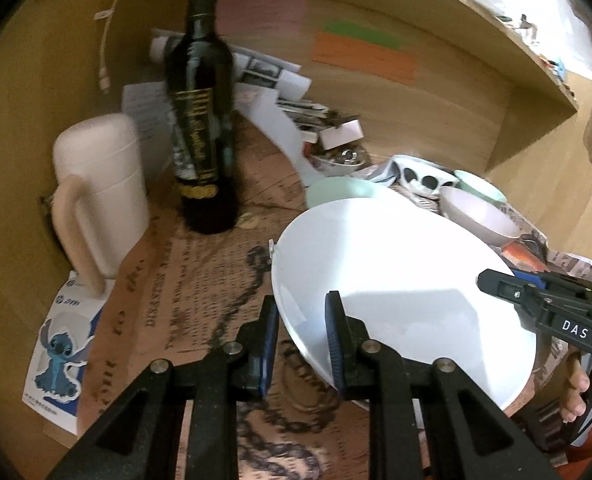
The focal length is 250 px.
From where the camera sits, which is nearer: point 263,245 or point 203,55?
point 203,55

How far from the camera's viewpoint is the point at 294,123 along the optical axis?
309mm

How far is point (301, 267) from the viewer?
0.482 feet

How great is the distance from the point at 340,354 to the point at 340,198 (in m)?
0.29

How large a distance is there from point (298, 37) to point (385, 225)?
1.141ft

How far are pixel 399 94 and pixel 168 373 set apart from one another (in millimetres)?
511

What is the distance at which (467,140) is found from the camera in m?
0.45

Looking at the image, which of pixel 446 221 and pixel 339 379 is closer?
pixel 339 379

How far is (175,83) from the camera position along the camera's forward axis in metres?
0.16

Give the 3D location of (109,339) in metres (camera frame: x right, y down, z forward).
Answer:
(-0.139, 0.074, 0.132)

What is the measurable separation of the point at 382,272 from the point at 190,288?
163mm

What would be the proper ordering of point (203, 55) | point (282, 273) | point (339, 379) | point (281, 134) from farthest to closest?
point (281, 134), point (203, 55), point (282, 273), point (339, 379)

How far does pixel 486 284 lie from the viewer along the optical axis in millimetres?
151

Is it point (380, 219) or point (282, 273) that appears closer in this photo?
point (282, 273)

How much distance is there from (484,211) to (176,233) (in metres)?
0.48

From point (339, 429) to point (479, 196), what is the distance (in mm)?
465

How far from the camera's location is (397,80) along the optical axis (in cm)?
36.2

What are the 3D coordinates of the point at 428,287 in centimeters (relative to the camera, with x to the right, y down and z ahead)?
(10.1, 3.7, 16.8)

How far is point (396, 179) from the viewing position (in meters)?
0.43

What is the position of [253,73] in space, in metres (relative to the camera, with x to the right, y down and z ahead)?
(-0.053, -0.200, 0.246)

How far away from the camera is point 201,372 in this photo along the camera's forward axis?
6.6 cm

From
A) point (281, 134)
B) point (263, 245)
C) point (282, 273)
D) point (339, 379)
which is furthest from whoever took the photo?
point (281, 134)

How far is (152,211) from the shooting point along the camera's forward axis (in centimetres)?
22.7
